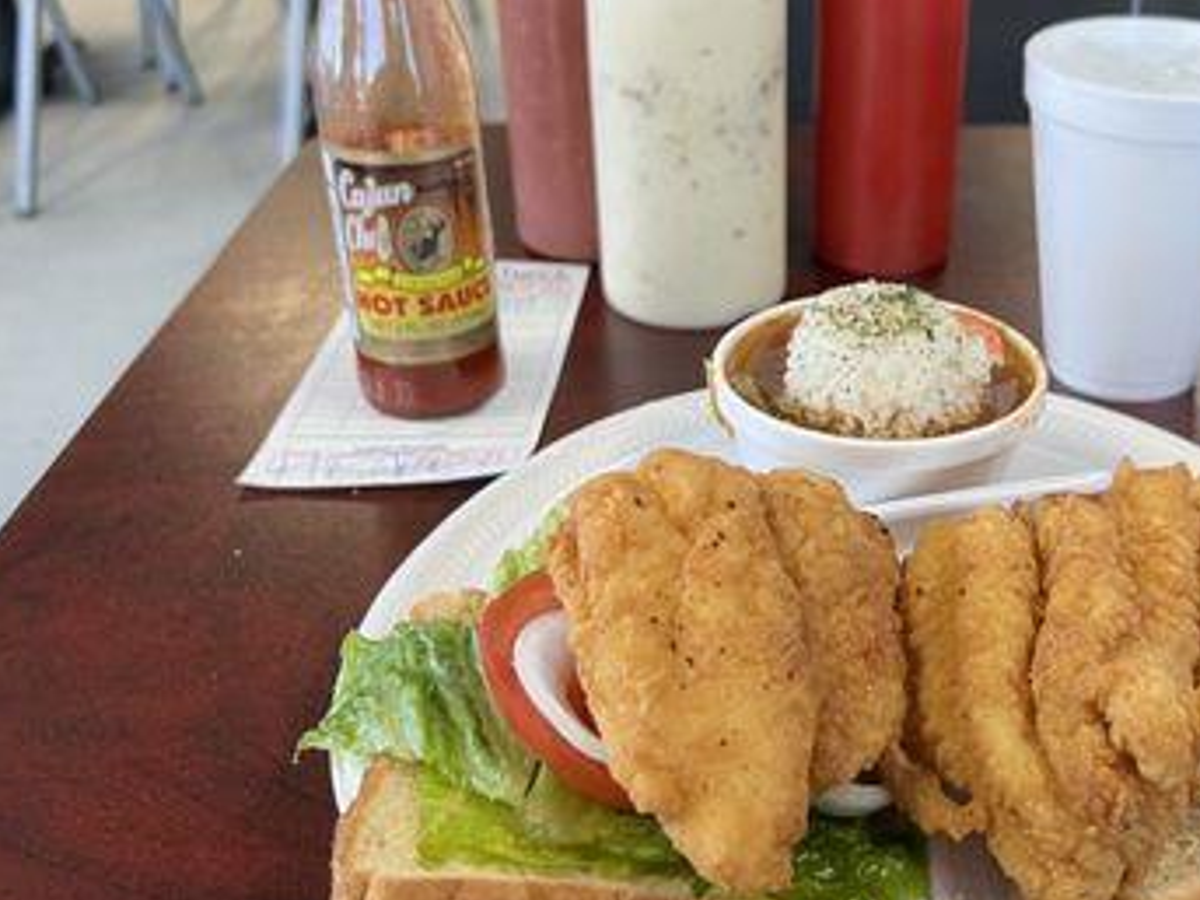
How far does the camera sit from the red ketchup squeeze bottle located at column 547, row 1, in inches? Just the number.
26.8
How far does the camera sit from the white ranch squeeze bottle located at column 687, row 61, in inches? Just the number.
25.1
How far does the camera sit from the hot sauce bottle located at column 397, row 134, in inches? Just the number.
23.4
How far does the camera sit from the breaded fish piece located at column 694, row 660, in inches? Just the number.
17.5
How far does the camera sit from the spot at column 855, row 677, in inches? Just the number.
18.0
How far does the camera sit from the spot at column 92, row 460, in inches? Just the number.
23.4
